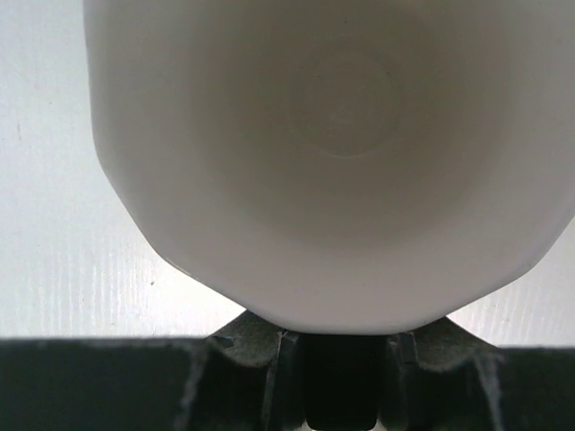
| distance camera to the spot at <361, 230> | 0.083 m |
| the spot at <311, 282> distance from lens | 0.079 m |
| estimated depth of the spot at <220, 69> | 0.083 m |
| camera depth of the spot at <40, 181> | 0.218 m |
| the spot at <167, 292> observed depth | 0.228 m |
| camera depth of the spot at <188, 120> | 0.080 m |
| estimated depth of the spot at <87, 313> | 0.236 m |
